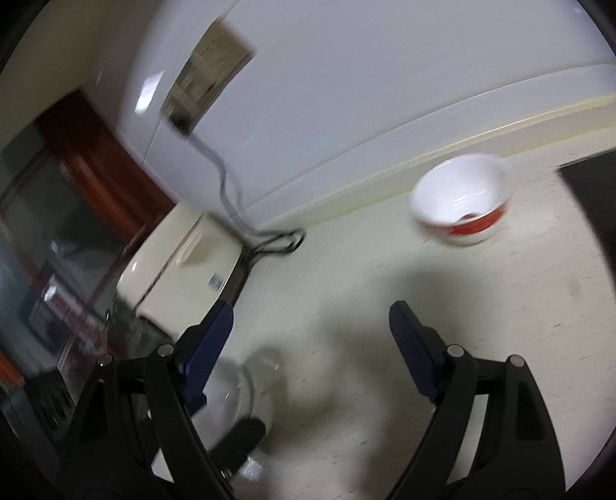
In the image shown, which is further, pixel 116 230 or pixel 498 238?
pixel 116 230

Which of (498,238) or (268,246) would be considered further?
(268,246)

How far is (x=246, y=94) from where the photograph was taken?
0.292m

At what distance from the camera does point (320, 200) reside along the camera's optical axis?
1.317 ft

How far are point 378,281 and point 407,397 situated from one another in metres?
0.133

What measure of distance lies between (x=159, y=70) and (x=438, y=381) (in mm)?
528

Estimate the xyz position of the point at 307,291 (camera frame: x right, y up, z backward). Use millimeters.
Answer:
(-8, -62, -325)

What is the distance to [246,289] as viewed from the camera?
1.441 feet

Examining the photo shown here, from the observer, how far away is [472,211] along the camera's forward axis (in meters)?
0.211

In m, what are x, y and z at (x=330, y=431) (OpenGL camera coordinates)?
(0.016, -0.162, -0.162)

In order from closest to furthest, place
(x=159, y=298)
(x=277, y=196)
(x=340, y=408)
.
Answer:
(x=340, y=408)
(x=159, y=298)
(x=277, y=196)

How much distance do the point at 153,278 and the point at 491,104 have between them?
545mm

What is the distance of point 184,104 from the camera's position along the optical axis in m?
0.319

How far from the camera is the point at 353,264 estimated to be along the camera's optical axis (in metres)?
0.302

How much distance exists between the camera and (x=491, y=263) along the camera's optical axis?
16.9 cm

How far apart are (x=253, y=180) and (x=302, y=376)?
13.46 inches

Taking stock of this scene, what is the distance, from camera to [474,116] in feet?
0.700
